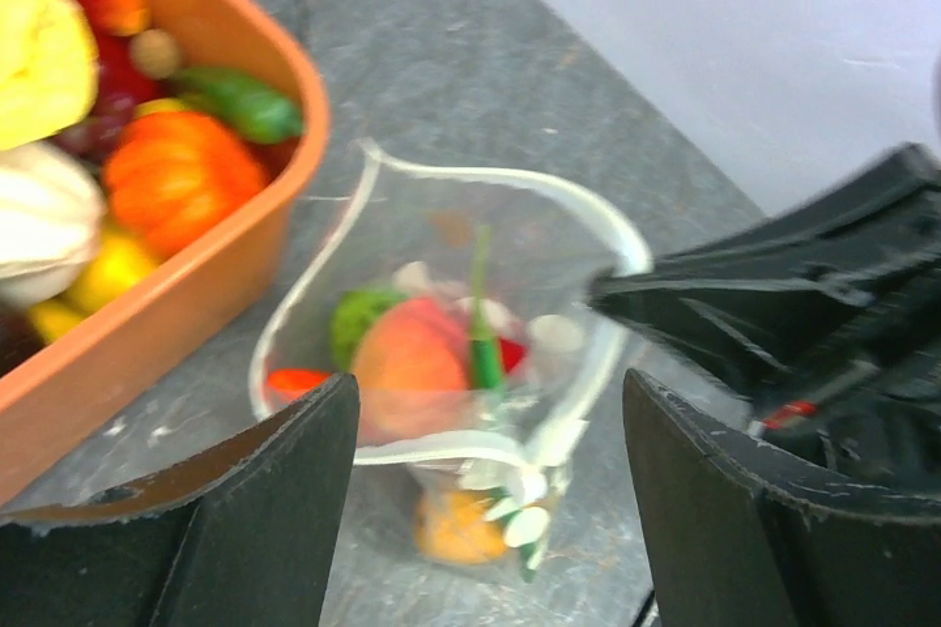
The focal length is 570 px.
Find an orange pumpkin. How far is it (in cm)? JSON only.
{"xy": [184, 173], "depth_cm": 27.0}
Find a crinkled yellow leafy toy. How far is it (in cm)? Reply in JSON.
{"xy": [16, 52], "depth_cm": 21.4}
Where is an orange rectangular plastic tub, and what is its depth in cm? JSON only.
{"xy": [24, 423], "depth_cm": 22.5}
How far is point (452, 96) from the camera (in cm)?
54.8
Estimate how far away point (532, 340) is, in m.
0.274
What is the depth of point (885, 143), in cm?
56.5
